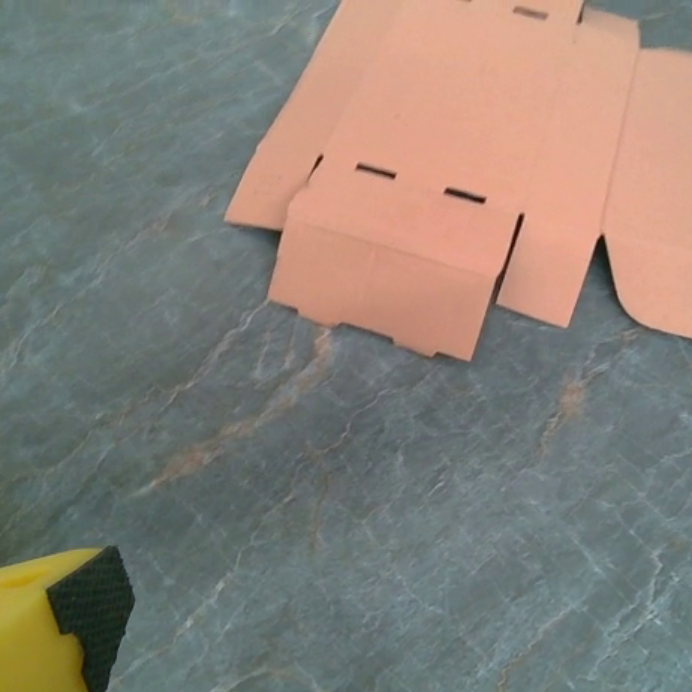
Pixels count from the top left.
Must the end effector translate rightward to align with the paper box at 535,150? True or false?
True
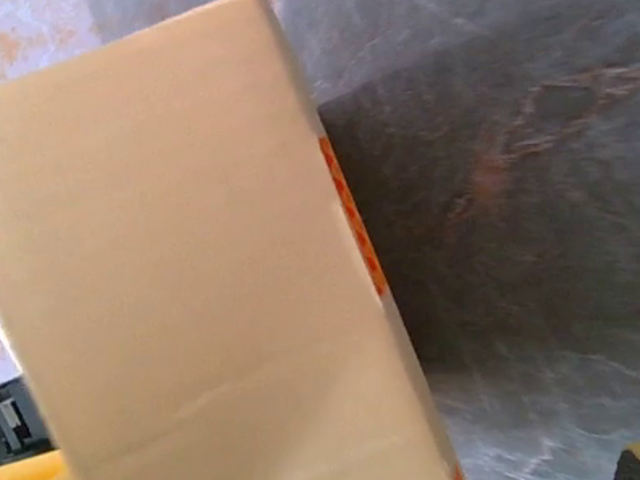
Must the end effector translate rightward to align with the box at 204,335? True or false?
False
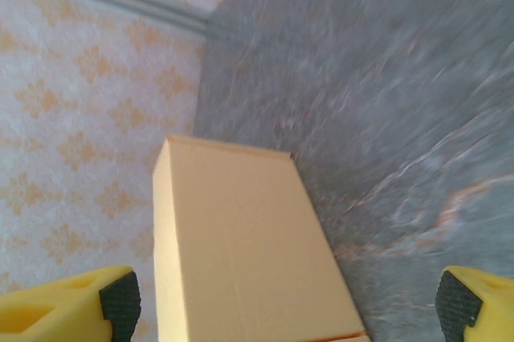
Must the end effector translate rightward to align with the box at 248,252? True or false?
False
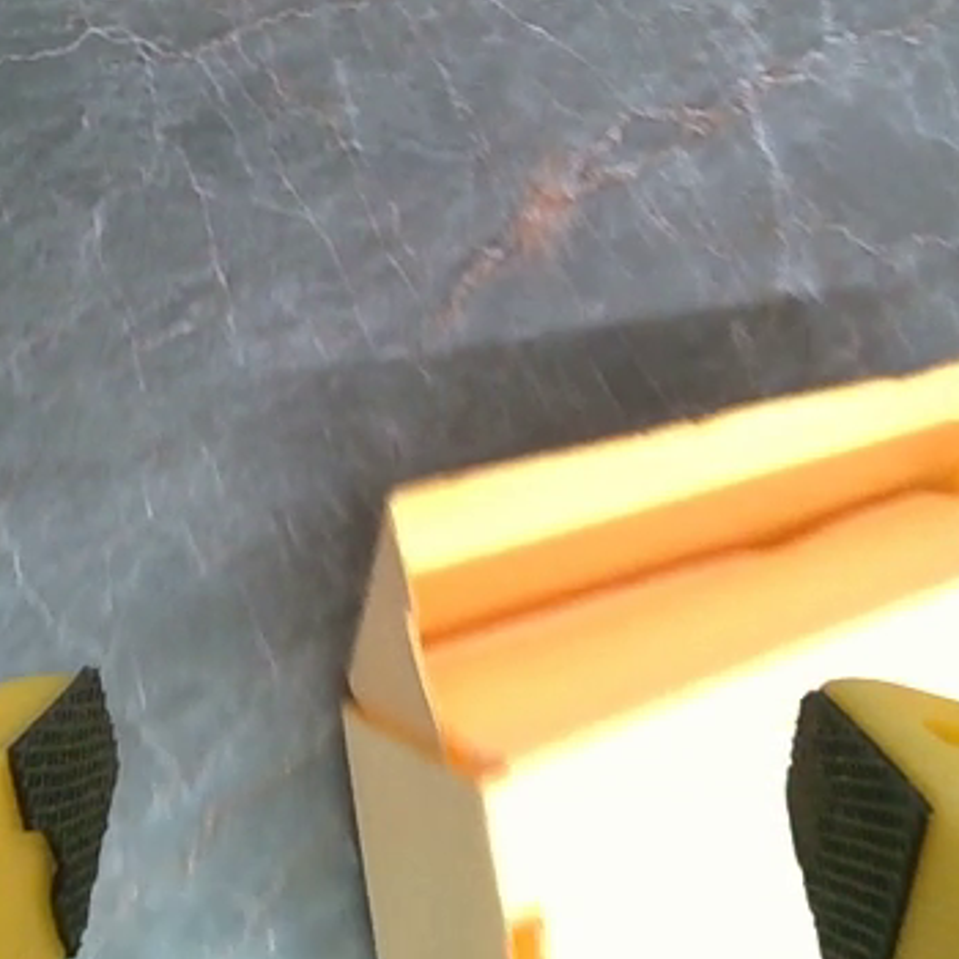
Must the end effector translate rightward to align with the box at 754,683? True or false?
True
